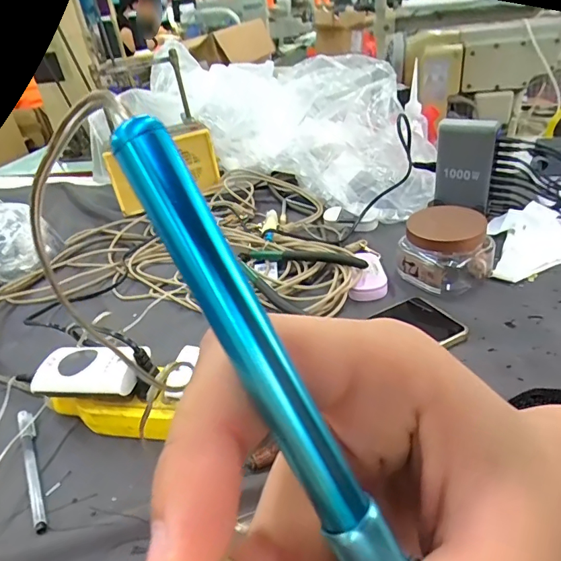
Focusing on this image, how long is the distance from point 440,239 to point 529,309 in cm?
11.5

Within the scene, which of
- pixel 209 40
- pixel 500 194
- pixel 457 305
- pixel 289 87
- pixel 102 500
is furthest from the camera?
pixel 209 40

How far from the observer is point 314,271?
55.6 cm

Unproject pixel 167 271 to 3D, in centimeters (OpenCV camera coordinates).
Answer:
(-16.2, -1.3, 64.4)

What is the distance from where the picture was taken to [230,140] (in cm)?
87.1

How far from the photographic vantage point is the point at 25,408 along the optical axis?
0.44 metres

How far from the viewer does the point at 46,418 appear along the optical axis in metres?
0.43

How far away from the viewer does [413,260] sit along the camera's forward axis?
0.52 meters

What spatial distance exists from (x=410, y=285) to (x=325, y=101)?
0.43 meters

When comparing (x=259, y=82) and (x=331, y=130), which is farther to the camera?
(x=259, y=82)

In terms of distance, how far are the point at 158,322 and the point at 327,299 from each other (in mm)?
202

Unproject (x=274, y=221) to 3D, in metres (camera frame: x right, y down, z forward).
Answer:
(-0.009, -0.087, 0.666)

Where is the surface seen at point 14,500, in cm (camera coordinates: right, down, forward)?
(-21.0, 17.4, 35.6)

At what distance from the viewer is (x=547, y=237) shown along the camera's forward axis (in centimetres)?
57.0

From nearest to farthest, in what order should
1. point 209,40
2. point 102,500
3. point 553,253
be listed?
1. point 102,500
2. point 553,253
3. point 209,40

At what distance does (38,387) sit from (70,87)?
118.4 centimetres

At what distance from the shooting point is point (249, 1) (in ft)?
8.26

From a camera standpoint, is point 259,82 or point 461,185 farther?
point 259,82

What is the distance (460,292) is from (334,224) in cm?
21.3

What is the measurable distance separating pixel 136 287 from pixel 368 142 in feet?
1.33

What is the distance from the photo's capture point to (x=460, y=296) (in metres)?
0.51

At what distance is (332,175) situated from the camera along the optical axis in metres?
0.67

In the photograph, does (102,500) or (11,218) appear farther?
(11,218)
